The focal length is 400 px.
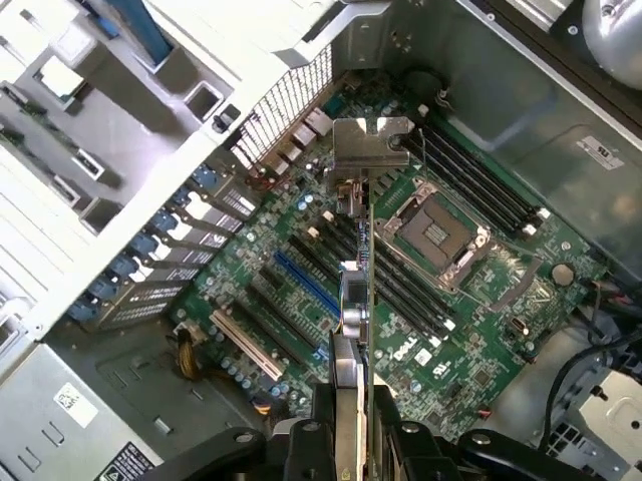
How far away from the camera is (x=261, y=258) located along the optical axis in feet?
1.246

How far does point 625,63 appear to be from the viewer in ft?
1.254

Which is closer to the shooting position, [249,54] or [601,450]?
[601,450]

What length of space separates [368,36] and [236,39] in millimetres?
202

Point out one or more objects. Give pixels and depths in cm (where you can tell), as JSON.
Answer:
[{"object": "blue strip", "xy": [306, 283], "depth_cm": 36.7}, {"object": "card", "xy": [366, 300]}]

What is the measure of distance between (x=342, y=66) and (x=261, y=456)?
0.320m

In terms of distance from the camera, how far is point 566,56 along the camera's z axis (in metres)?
0.229

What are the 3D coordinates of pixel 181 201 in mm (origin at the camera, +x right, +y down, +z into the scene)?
(-96, -30, 273)

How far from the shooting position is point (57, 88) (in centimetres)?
40.4

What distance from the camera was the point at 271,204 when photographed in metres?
0.385

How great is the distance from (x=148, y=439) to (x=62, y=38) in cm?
27.5

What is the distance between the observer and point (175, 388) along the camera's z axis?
11.86 inches

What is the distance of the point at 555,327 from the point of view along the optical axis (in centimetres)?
36.0

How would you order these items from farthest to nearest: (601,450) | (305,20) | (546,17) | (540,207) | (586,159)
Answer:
1. (546,17)
2. (540,207)
3. (601,450)
4. (586,159)
5. (305,20)

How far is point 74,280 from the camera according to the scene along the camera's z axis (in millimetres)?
231

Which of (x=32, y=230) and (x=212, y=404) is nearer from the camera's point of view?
(x=212, y=404)

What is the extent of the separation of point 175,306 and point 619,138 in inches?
14.72

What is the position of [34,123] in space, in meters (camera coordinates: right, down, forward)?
(-0.301, -0.128, 0.410)
